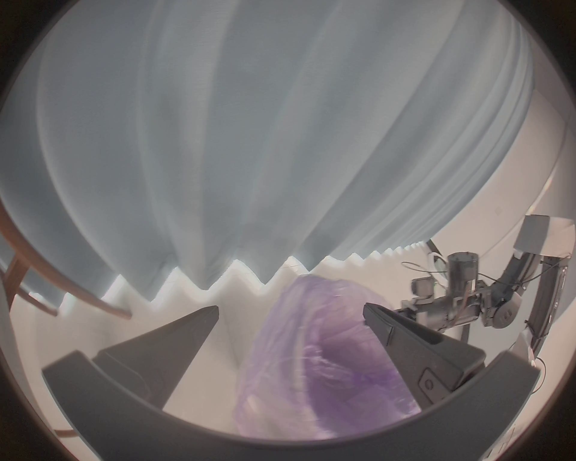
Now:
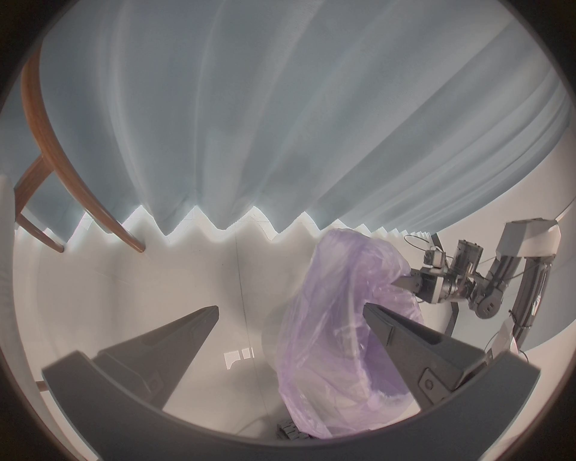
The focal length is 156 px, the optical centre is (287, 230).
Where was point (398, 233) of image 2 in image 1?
[392, 252]
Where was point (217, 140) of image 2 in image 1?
[173, 214]
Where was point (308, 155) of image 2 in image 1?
[276, 207]
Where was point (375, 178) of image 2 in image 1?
[354, 212]
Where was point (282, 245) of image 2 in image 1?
[270, 294]
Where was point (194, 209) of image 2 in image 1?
[174, 272]
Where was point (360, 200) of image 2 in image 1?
[344, 237]
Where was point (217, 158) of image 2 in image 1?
[178, 230]
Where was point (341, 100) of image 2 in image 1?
[297, 145]
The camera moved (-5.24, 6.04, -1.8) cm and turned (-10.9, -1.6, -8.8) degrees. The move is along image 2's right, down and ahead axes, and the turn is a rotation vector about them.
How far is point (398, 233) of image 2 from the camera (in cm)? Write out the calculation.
Match in image 1: (392, 252)
Lens distortion: too large to triangulate
Estimated depth ≈ 108.2 cm
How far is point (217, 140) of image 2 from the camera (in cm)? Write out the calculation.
Match in image 1: (173, 214)
Lens distortion: too large to triangulate
Estimated depth ≈ 23.6 cm
